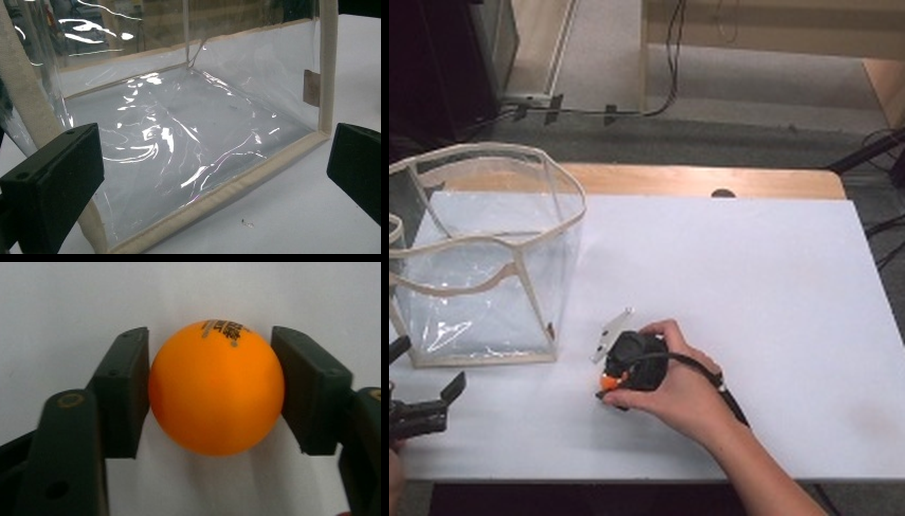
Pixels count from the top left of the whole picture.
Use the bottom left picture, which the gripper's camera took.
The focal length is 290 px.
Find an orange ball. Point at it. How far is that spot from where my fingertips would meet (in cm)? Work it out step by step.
Where the fingertips would meet: pixel (212, 373), depth: about 11.2 cm
Orange ball: pixel (216, 390), depth: about 7.6 cm
Ahead = object depth - fingertip depth = 7.6 - 11.2 = -3.6 cm
Right of the fingertips: about -0.2 cm
Down from the fingertips: about 0.2 cm
Straight-line distance = sqrt(ahead^2 + right^2 + down^2) = sqrt((-3.6)^2 + (-0.2)^2 + 0.2^2) = 3.6 cm
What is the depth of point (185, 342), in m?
0.084
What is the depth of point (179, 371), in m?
0.080
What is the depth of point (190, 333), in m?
0.086
